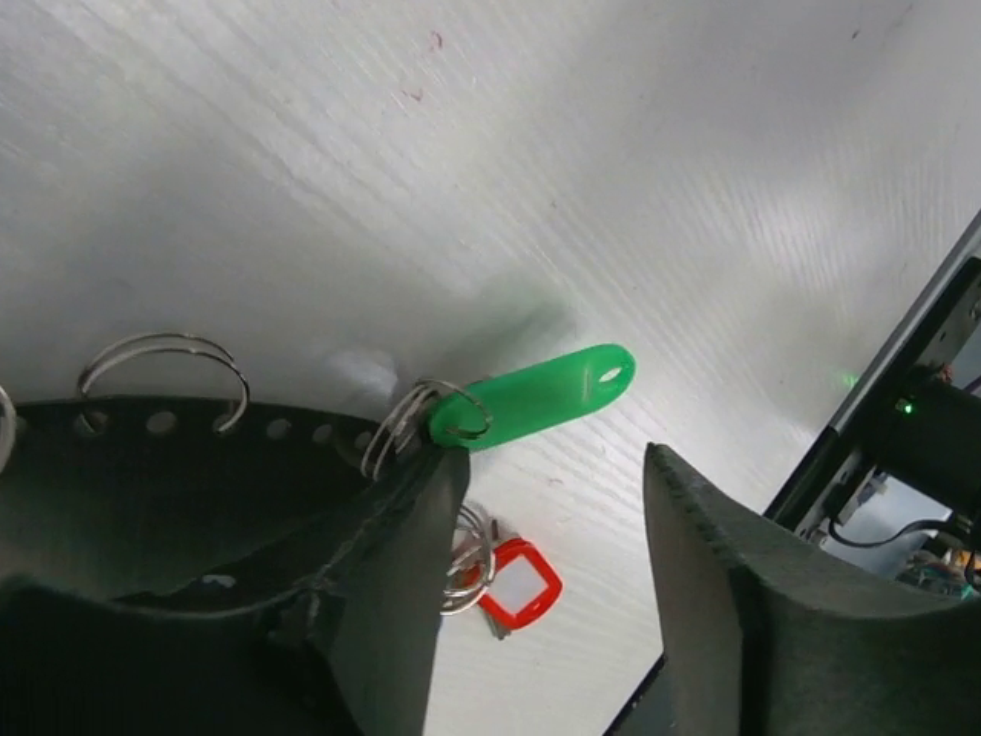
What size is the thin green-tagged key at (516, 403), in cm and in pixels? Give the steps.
Physical size ≈ 4.8 cm
Edges: (429, 433), (634, 364)
Size in pixels = √((634 − 429)² + (433 − 364)²) = 216 px
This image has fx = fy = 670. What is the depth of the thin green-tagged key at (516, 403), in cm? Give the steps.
Depth = focal length × physical size / size in pixels = 670 × 4.8 / 216 = 14.9 cm
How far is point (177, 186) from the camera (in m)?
0.094
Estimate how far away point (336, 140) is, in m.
0.106
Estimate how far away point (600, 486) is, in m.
0.209
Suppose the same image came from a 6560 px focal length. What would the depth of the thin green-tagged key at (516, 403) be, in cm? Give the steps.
Depth = focal length × physical size / size in pixels = 6560 × 4.8 / 216 = 145.8 cm
